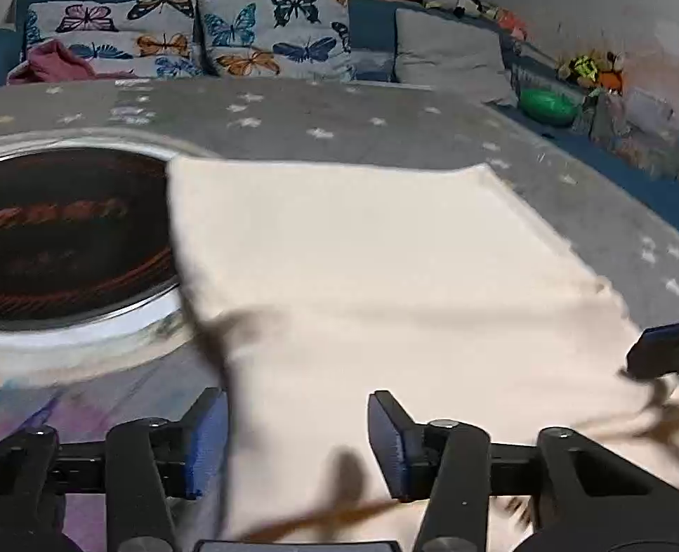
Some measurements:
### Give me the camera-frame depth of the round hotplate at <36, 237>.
27.9 centimeters

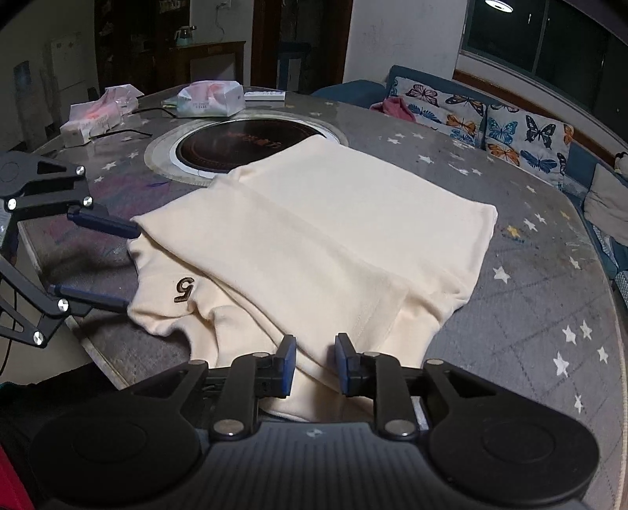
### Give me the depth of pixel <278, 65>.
251.4 centimeters

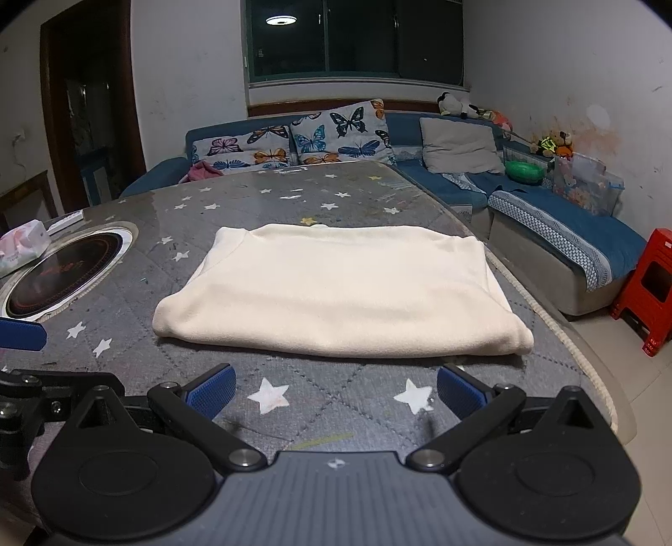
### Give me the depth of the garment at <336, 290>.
23.1 centimeters

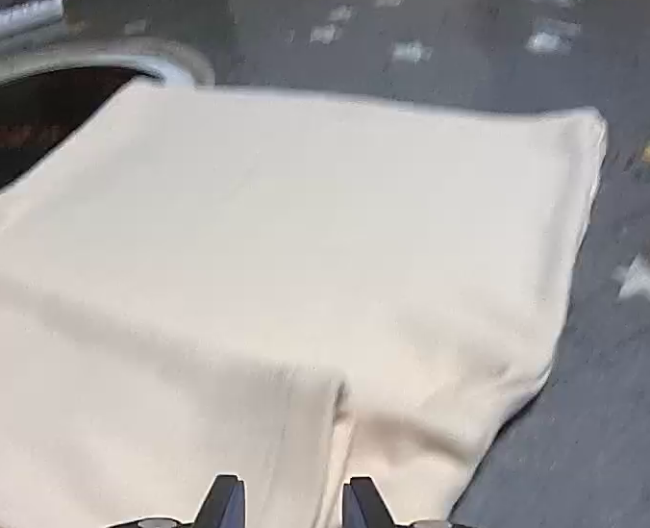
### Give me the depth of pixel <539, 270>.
24.9 centimeters

